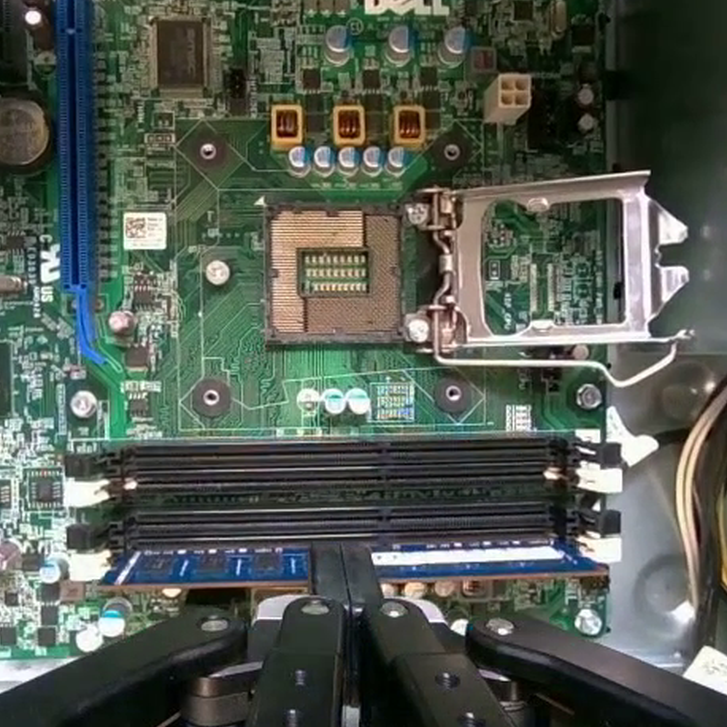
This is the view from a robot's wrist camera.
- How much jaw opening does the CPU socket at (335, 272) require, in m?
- roughly 0.041 m
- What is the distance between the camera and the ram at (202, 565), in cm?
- 17.9 cm from the camera.
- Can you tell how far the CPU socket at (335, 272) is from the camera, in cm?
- Close to 19.4 cm.
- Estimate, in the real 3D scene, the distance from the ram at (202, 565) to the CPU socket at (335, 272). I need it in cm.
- About 9.6 cm.
